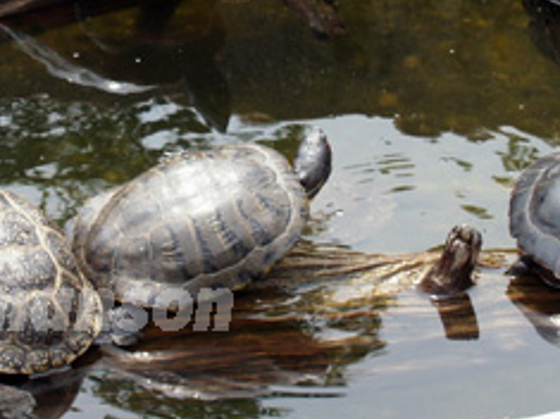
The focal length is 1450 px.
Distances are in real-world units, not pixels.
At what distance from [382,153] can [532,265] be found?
0.96 m

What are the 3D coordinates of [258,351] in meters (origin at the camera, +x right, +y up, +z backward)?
(-0.06, -0.41, -4.30)

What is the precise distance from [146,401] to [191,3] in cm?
274

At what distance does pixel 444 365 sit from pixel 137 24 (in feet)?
8.57

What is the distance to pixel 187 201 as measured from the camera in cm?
431

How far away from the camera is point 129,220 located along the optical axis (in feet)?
14.2

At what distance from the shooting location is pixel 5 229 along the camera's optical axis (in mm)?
4176

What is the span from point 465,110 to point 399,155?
0.47 meters

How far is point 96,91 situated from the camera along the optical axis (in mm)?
5759

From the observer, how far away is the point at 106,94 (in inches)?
226

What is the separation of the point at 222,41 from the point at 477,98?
3.75 ft

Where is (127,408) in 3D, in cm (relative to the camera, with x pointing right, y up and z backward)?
(-43, -56, -411)

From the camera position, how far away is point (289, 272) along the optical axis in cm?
452

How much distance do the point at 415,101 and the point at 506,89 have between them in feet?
1.30

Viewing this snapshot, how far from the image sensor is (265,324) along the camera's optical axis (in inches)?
172

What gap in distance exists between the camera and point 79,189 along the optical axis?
16.6 feet

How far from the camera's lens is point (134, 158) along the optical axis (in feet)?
17.3

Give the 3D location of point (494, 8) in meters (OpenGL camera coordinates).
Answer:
(0.95, 0.89, -6.35)
